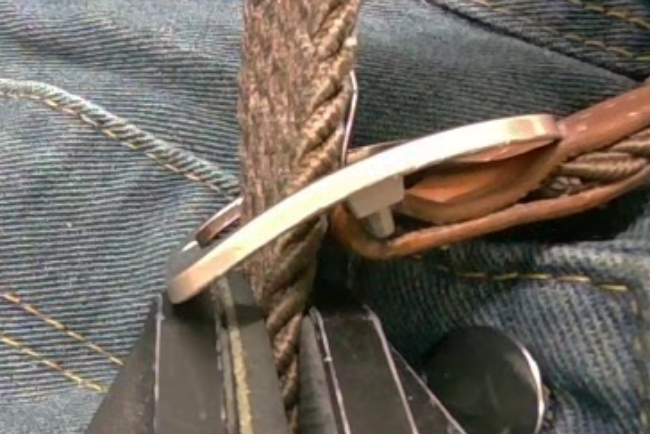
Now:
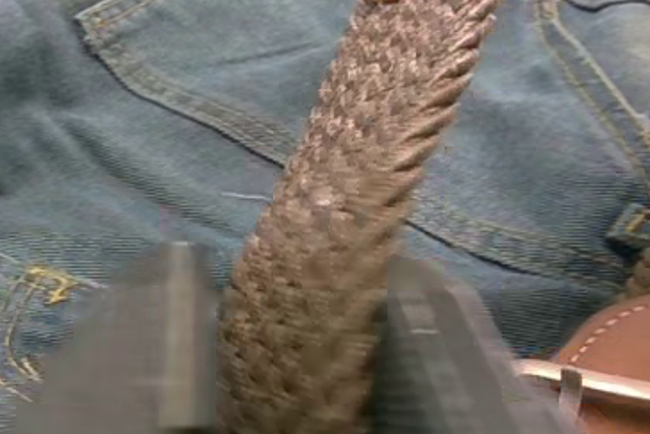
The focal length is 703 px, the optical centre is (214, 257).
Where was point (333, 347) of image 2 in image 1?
moved
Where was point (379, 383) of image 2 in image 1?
on the gripper
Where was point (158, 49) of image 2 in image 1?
out of view
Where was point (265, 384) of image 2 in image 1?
moved
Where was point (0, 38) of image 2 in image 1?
out of view
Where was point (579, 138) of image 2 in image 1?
out of view
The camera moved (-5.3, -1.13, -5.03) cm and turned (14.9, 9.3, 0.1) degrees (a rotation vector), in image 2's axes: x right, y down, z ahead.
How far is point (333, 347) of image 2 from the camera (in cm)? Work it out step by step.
Match in image 1: it moved, so can't triangulate
Depth ≈ 7.2 cm
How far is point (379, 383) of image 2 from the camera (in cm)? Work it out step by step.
Match in image 1: it moves with the camera, so can't triangulate
Depth ≈ 7.0 cm
